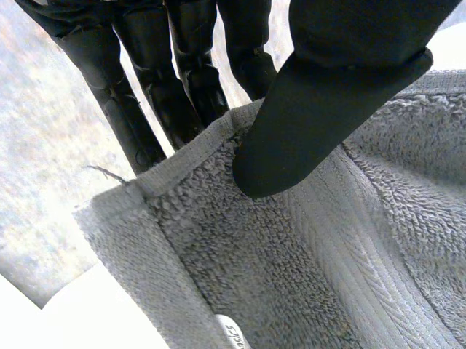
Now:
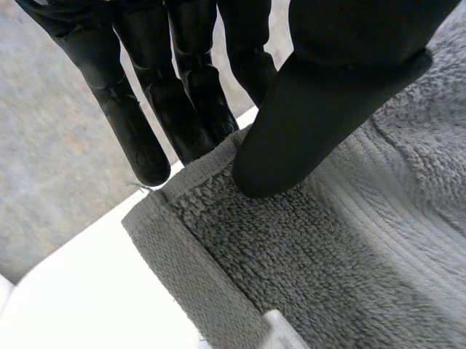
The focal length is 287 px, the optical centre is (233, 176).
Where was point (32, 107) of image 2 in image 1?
[65, 134]
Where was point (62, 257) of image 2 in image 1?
[86, 287]
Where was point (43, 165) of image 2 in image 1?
[73, 192]
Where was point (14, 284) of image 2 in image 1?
[40, 307]
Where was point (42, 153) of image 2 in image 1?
[73, 180]
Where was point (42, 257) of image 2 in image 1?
[67, 282]
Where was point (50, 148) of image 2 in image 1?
[81, 175]
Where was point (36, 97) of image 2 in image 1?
[69, 125]
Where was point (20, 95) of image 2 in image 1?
[54, 123]
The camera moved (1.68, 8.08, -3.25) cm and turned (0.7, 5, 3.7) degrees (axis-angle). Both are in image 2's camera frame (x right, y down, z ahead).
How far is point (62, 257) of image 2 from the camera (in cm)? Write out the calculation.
Match in image 1: (86, 287)
Lens distortion: small
Corrected for the turn = (86, 287) rotated by (-0.7, -5, -3.7) degrees = (60, 307)
Disparity in y = 307 - 257 = 50 px
Pixels from centre = 307 - 176 = 131 px
Depth = (focal length · move down - pixels from centre · move ahead) / disparity = (287 · 8.08 - 131 · (-3.25)) / 50 = (2318.96 - (-425.75)) / 50 = 2744.71 / 50 = 54.9 cm
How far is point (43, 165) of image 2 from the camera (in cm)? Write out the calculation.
Match in image 1: (73, 192)
Lens distortion: small
Corrected for the turn = (73, 192) rotated by (-0.7, -5, -3.7) degrees = (40, 208)
Disparity in y = 208 - 165 = 43 px
Pixels from centre = 208 - 176 = 32 px
Depth = (focal length · move down - pixels from centre · move ahead) / disparity = (287 · 8.08 - 32 · (-3.25)) / 43 = (2318.96 - (-104)) / 43 = 2422.96 / 43 = 56.3 cm
